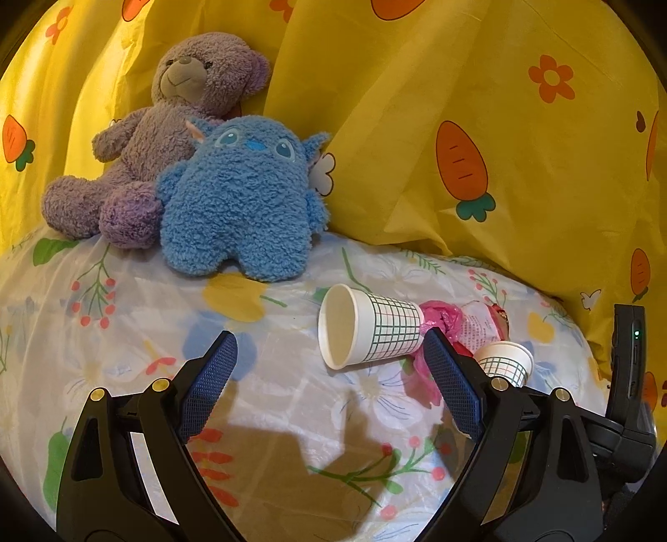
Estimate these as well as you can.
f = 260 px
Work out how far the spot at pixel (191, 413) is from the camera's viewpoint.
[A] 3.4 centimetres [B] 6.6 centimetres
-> B
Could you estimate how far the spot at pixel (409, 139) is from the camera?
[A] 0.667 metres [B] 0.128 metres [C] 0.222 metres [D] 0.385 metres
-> C
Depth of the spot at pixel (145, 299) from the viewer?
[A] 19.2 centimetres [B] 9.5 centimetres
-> A
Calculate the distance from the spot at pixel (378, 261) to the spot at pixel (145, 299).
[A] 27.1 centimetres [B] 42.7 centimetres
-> A
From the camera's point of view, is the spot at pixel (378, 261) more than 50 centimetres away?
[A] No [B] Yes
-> A
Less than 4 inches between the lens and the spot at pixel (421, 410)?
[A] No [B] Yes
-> A
